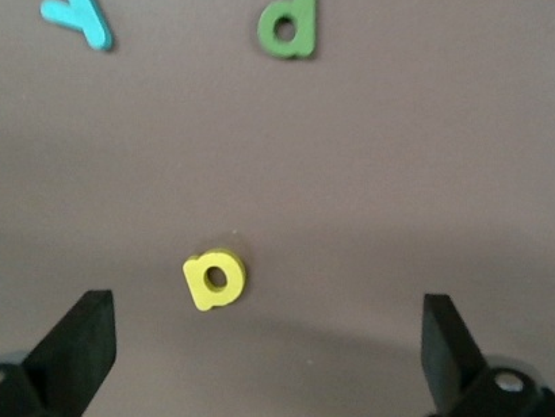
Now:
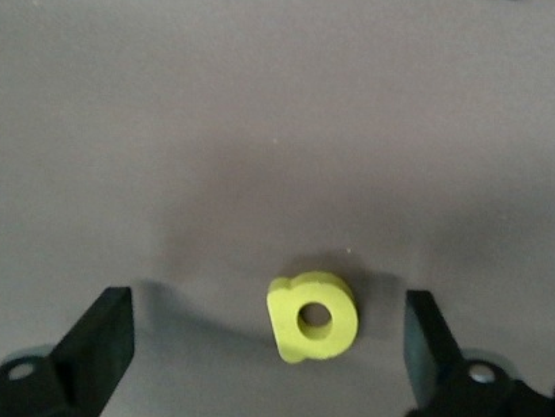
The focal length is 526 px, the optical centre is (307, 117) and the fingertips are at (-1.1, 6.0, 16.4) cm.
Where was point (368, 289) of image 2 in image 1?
[251, 256]
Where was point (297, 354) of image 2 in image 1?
[206, 304]
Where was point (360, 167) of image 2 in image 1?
[233, 176]
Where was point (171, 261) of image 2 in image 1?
[122, 256]
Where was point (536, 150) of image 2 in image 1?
[333, 151]
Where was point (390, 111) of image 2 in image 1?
[244, 138]
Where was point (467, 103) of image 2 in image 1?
[288, 127]
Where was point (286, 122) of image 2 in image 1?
[184, 153]
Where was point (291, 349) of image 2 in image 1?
[203, 301]
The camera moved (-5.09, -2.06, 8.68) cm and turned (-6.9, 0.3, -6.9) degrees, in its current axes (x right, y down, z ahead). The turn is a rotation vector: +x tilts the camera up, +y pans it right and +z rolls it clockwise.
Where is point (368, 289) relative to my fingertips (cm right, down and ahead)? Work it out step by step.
Match in image 1: (251, 256)
Lens distortion: small
With the camera's turn undone = (251, 256) rotated by (6.9, -0.3, 6.9) degrees = (237, 183)
Parallax in x = 237 - 368 = -131 px
Pixels from centre = 237 - 307 = -70 px
Depth = (focal length * move right - pixels from centre * move ahead) / parallax = (526 * (-5.09) - (-70) * 8.68) / (-131) = (-2677.34 - (-607.6)) / (-131) = -2069.74 / (-131) = 15.8 cm
Right of the camera = (x - centre x) * depth / focal length = (368 - 307) * 15.8 / 526 = 1.8 cm
Down from the camera = (y - centre y) * depth / focal length = (289 - 117) * 15.8 / 526 = 5.2 cm
Offset = (right, down, depth) - fingertips = (1.8, 5.2, 15.8) - (-1.1, 6.0, 16.4) = (2.9, -0.8, -0.6) cm
Between the fingers? maybe
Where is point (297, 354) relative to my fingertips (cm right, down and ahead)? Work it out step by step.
Match in image 1: (206, 304)
Lens distortion: small
With the camera's turn undone = (206, 304) rotated by (6.9, -0.3, 6.9) degrees = (189, 223)
Parallax in y = 223 - 354 = -131 px
Pixels from centre = 223 - 117 = 106 px
Depth = (focal length * move down - pixels from centre * move ahead) / parallax = (526 * (-2.06) - 106 * 8.68) / (-131) = (-1083.56 - 920.08) / (-131) = -2003.64 / (-131) = 15.3 cm
Right of the camera = (x - centre x) * depth / focal length = (297 - 307) * 15.3 / 526 = -0.3 cm
Down from the camera = (y - centre y) * depth / focal length = (354 - 117) * 15.3 / 526 = 6.9 cm
Offset = (right, down, depth) - fingertips = (-0.3, 6.9, 15.3) - (-1.1, 6.0, 16.4) = (0.8, 0.9, -1.1) cm
Between the fingers? yes
